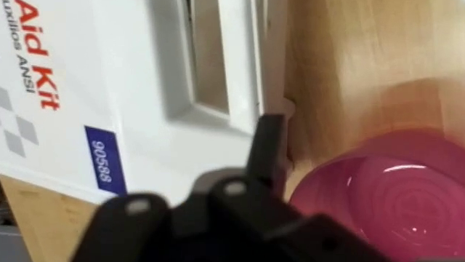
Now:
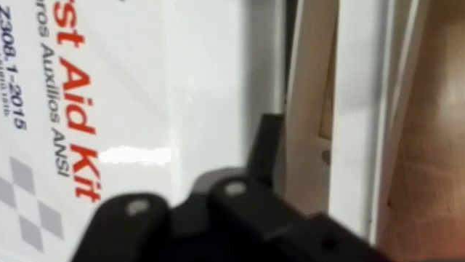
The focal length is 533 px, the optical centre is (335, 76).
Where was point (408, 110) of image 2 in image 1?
[299, 24]
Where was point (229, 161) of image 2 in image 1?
[147, 66]
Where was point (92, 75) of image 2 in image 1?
[39, 8]
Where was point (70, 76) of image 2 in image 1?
[24, 11]
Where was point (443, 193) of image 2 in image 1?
[333, 88]
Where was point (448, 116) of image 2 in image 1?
[328, 25]
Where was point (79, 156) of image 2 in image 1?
[39, 75]
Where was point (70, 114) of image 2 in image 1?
[28, 42]
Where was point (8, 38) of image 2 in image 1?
out of view
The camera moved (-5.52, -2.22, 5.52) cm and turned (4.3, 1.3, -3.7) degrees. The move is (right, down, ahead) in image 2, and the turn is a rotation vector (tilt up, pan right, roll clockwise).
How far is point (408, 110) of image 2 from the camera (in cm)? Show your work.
Same point in image 1: (299, 24)
Lens distortion: small
Without the rotation = (299, 24) rotated by (-4.3, -1.3, 3.7) degrees = (289, 61)
Parallax in x = 289 − 408 = -119 px
Pixels from centre = 289 − 335 = -46 px
Depth = (focal length × move right − pixels from centre × move ahead) ÷ parallax = (533 × (-5.52) − (-46) × 5.52) ÷ (-119) = (-2942.16 − (-253.92)) ÷ (-119) = -2688.24 ÷ (-119) = 22.6 cm
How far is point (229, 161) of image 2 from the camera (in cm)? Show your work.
Same point in image 1: (147, 66)
Lens distortion: small
Without the rotation = (147, 66) rotated by (-4.3, -1.3, 3.7) degrees = (133, 93)
Parallax in x = 133 − 229 = -96 px
Pixels from centre = 133 − 335 = -202 px
Depth = (focal length × move right − pixels from centre × move ahead) ÷ parallax = (533 × (-5.52) − (-202) × 5.52) ÷ (-96) = (-2942.16 − (-1115.04)) ÷ (-96) = -1827.12 ÷ (-96) = 19.0 cm
